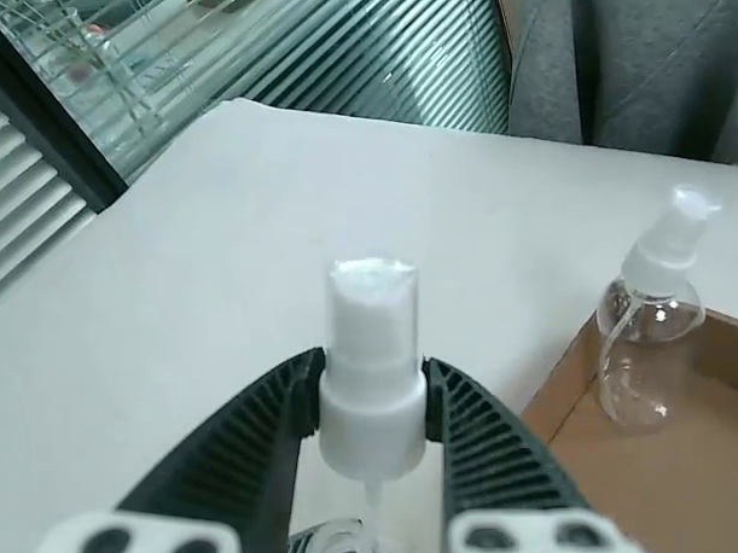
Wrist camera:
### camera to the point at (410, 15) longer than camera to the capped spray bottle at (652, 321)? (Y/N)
Y

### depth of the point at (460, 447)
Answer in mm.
Approximately 97mm

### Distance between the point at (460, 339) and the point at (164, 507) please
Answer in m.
Approximately 0.286m

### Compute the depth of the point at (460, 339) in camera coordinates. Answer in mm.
Approximately 352mm

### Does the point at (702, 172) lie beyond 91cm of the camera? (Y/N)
N

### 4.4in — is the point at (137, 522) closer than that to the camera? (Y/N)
Y

